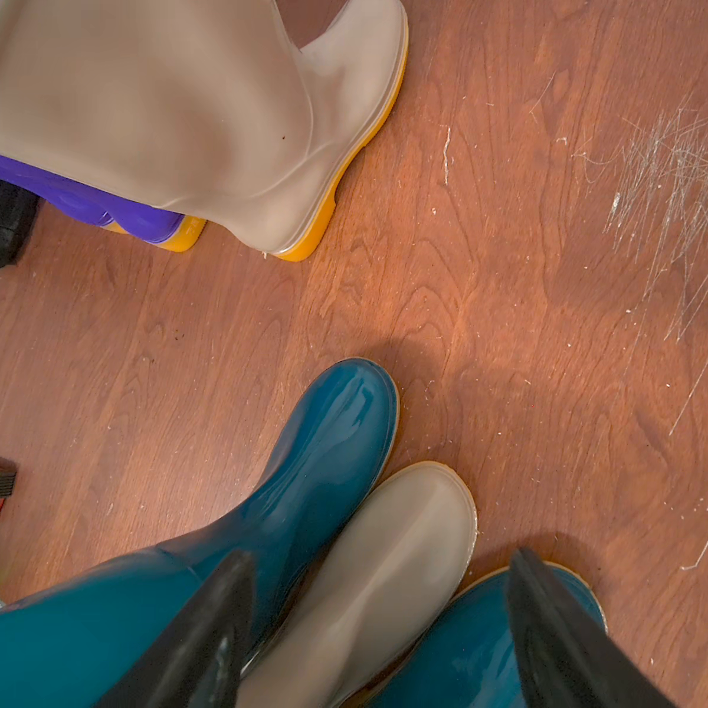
(1) Were this image turned on its side clockwise, would the outer teal boot near (458,669) be shown above or below the beige boot near (167,101)?
Solution: Below
(2) Horizontally speaking, is the outer teal boot near (458,669) between the beige boot near (167,101) and the left edge of the image?
Solution: No
